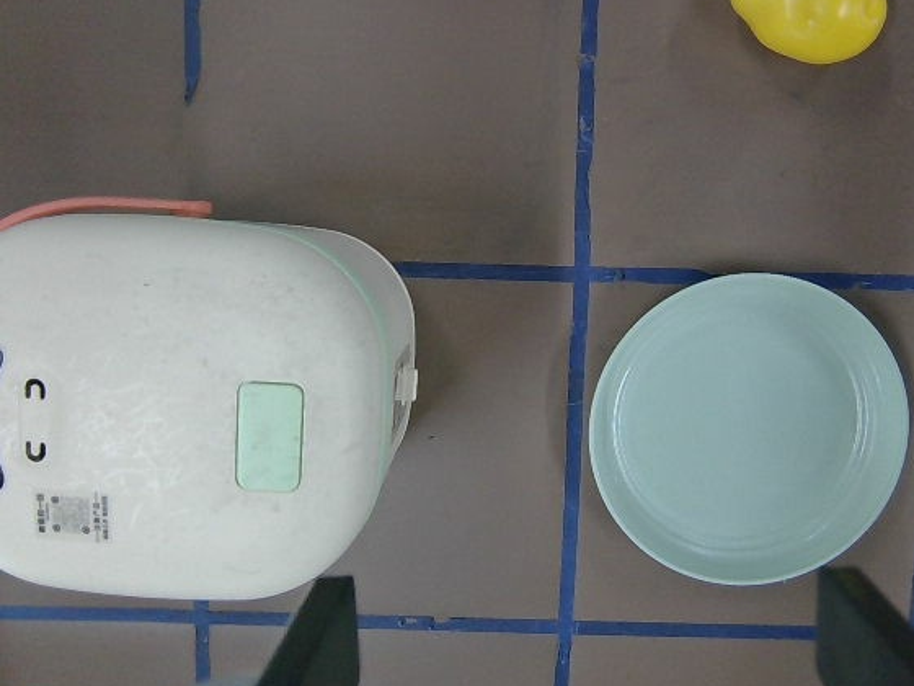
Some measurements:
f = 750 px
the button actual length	5 centimetres
